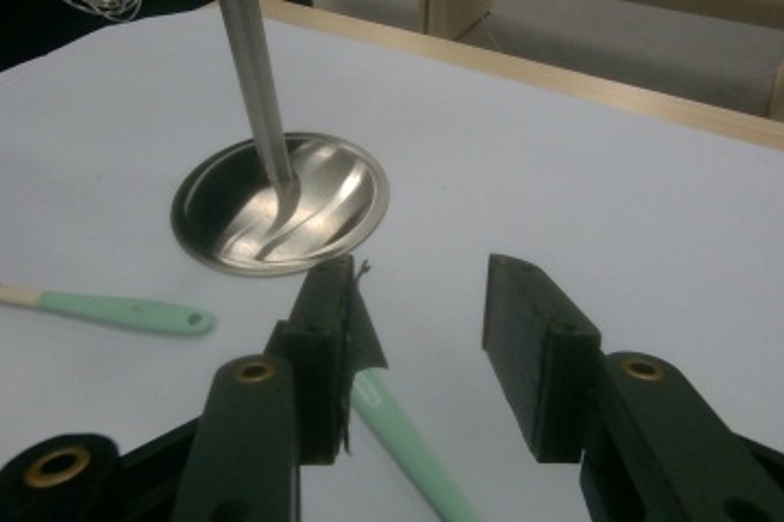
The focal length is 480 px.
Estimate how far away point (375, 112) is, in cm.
40.0
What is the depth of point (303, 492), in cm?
20.2
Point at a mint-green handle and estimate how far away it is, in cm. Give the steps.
Location: (397, 429)
Edge pixels: (396, 462), (425, 443)
Size in the image = sqrt((425 - 396)^2 + (462 - 443)^2) = 35 px
True size: about 1.5 cm
Distance = focal length * true size / size in the image = 480 * 1.5 / 35 = 20.6 cm
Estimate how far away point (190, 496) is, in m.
0.05
